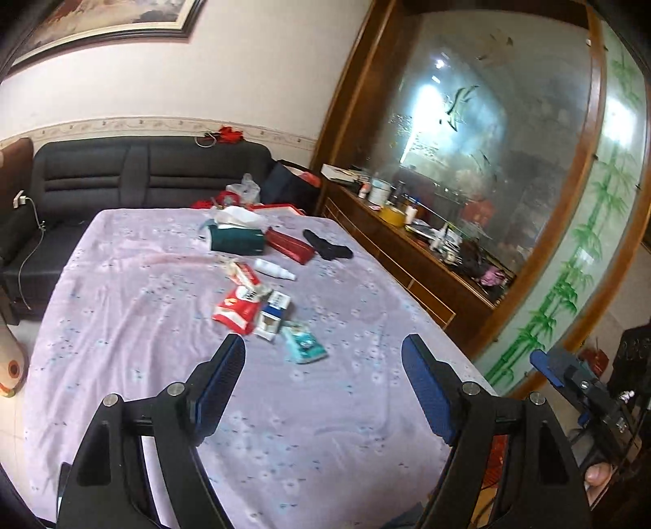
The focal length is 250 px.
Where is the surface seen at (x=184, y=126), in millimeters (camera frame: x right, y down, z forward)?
(-935, -975, 1291)

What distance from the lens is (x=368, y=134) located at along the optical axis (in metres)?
1.347

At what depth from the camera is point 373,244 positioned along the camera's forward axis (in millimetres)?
1062

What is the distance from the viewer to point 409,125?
1.073 metres

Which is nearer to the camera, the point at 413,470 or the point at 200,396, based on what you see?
the point at 200,396

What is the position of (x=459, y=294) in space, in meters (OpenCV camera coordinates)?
(0.458, 0.078, 0.750)

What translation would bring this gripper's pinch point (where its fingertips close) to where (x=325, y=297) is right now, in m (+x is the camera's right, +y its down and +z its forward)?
(0.005, 0.027, 0.455)

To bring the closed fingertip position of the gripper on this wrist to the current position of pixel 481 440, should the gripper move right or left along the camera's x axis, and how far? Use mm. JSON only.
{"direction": "right", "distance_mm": 45}

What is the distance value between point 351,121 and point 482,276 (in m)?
1.141

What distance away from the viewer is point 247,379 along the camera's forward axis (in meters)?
0.347

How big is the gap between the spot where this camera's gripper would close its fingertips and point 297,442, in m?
0.254

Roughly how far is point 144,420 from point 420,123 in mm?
1346

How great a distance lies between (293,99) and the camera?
4.999 ft

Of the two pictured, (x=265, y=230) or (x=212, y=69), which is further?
(x=212, y=69)

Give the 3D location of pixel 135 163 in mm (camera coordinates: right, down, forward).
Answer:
(-1123, -641, 1075)

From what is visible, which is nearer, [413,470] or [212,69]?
[413,470]

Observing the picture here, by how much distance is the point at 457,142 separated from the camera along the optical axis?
2.804ft

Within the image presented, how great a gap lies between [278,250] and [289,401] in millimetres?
439

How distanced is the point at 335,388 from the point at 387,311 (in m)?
0.286

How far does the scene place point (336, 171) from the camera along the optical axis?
4.339 ft

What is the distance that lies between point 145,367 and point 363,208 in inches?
40.01

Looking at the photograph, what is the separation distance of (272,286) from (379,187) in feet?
2.656

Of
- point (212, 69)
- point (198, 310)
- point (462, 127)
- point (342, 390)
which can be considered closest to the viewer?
point (342, 390)

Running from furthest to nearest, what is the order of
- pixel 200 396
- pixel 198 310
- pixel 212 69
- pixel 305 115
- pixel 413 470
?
pixel 305 115
pixel 212 69
pixel 198 310
pixel 413 470
pixel 200 396

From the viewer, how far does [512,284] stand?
0.607 metres

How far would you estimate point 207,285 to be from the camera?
1.596 feet

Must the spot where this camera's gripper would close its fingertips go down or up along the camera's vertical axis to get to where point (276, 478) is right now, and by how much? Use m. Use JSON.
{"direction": "down", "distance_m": 0.225}
